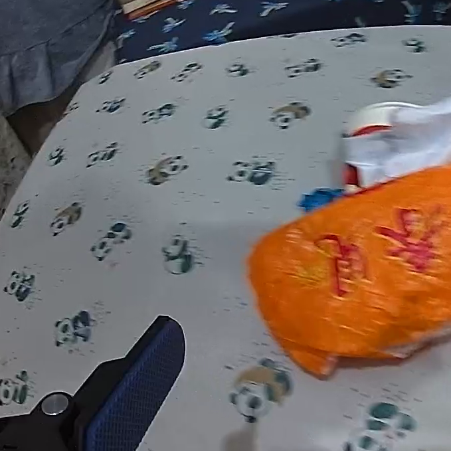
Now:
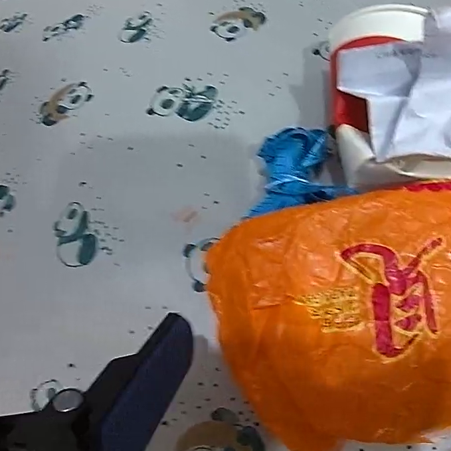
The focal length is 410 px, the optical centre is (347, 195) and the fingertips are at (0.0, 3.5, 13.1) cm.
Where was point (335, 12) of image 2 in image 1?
[357, 105]
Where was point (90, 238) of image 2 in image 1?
[188, 256]
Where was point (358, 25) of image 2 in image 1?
[363, 119]
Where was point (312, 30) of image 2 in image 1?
[342, 119]
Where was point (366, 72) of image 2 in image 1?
[362, 151]
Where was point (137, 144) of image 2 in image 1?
[221, 199]
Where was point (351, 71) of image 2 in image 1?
[355, 150]
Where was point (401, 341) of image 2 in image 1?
[347, 286]
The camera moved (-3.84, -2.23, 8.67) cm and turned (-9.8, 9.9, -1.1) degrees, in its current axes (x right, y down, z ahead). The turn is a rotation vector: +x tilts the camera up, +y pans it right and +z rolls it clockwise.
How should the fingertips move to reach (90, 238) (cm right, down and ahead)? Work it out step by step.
In image 1: (188, 256)
Lens distortion: large, but it mostly cancels out here
With the camera's turn undone = (188, 256) rotated by (9.8, -9.9, 1.1) degrees = (101, 183)
Shift in y = 183 - 238 = -55 px
Pixels from centre = 183 - 195 = -12 px
Depth = (focal length · move down - pixels from centre · move ahead) / shift = (410 · (-2.23) - (-12) · 8.67) / (-55) = (-914.3 - (-104.04)) / (-55) = -810.26 / (-55) = 14.7 cm
Right of the camera ≈ -10.8 cm
Down from the camera ≈ 1.8 cm
From the fingertips = (right, down, depth) - fingertips = (-10.8, 1.8, 14.7) - (0.0, 3.5, 13.1) = (-10.8, -1.7, 1.6) cm
Between the fingers? no
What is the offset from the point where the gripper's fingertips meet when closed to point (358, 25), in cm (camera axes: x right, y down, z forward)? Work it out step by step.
In image 1: (363, 119)
Lens distortion: large, but it mostly cancels out here
With the camera's turn undone = (363, 119) rotated by (9.8, -9.9, 1.1) degrees = (293, 42)
Shift in x = 293 - 358 = -65 px
Pixels from centre = 293 - 347 = -54 px
Depth = (focal length · move right - pixels from centre · move ahead) / shift = (410 · (-3.84) - (-54) · 8.67) / (-65) = (-1574.4 - (-468.18)) / (-65) = -1106.22 / (-65) = 17.0 cm
Right of the camera ≈ 0.5 cm
Down from the camera ≈ -7.5 cm
From the fingertips = (right, down, depth) - fingertips = (0.5, -7.5, 17.0) - (0.0, 3.5, 13.1) = (0.5, -11.0, 3.9) cm
Between the fingers? no
